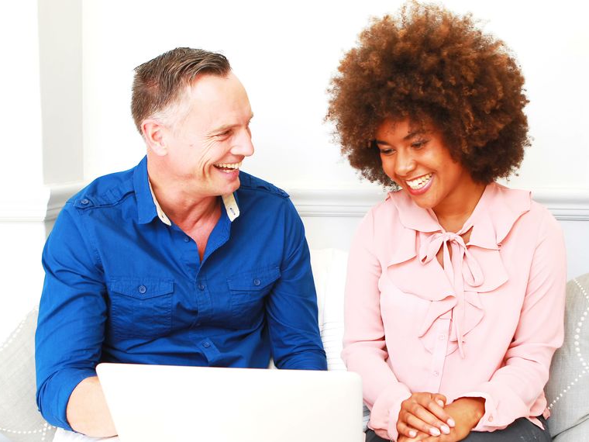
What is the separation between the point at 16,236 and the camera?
6.76 ft

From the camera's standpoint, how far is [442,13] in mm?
1504

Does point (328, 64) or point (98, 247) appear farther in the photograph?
point (328, 64)

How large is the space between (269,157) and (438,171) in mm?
769

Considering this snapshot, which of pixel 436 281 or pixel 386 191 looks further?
pixel 386 191

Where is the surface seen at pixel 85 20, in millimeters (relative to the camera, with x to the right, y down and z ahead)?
(-614, -590, 2234)

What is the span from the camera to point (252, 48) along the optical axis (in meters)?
2.15

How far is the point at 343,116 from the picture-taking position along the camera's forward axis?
156 cm

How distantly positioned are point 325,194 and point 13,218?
85 centimetres

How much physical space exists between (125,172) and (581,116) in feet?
4.04

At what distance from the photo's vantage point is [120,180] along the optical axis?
5.64 feet

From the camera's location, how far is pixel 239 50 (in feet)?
7.07

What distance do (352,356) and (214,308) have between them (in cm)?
33

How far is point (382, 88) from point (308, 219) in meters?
0.76

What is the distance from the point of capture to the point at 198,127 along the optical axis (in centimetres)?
161

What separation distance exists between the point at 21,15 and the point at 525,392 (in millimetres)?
1562

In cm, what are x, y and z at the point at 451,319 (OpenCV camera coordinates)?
(32, 20, 151)

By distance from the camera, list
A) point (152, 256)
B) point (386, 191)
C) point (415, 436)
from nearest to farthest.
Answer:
point (415, 436) → point (152, 256) → point (386, 191)

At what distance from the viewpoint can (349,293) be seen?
5.33 ft

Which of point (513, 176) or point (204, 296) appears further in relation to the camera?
point (513, 176)

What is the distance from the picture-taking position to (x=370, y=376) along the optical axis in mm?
1512

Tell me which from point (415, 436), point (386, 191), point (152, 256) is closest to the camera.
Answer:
point (415, 436)

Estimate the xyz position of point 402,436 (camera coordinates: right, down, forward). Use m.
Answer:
(0.21, 0.41, 1.41)
